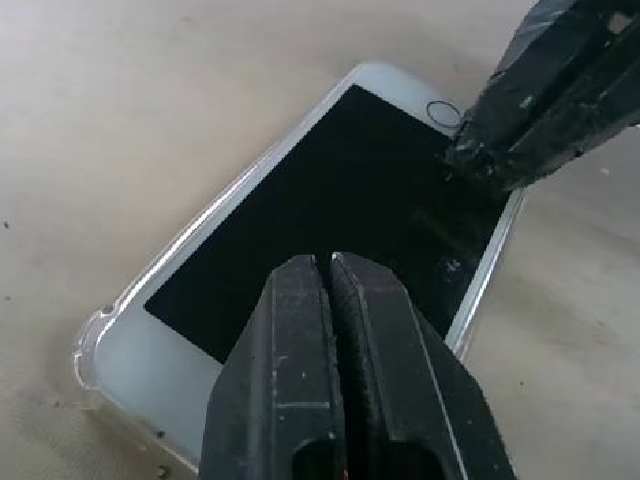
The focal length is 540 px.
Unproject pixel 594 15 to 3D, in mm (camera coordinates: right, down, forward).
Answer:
(61, -50, 125)

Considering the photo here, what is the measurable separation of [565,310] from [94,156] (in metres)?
0.119

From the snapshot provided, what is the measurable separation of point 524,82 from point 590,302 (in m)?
0.058

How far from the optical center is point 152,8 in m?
0.160

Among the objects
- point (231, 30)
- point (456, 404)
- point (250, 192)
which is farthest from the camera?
point (231, 30)

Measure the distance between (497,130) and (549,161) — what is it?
0.54 inches

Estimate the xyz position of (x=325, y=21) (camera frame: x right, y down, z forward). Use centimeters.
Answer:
(0.2, -7.3, 18.1)

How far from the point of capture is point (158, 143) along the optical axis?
128 mm

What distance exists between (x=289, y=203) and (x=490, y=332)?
5.4 centimetres

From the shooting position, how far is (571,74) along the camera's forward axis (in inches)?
4.91

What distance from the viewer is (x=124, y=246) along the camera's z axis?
10.9 cm

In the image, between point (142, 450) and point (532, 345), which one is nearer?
point (142, 450)

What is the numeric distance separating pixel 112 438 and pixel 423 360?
0.057m

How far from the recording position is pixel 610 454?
0.116 metres

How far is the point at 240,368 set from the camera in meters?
0.068

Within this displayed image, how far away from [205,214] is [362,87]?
6.9 cm

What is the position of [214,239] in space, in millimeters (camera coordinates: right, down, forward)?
(-22, 0, 112)

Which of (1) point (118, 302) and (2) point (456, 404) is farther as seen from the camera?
(1) point (118, 302)

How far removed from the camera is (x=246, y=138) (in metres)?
0.137

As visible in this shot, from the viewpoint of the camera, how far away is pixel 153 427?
0.087m

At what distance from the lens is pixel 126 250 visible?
4.26 inches

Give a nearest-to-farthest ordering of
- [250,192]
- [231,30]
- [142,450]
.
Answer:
[142,450], [250,192], [231,30]
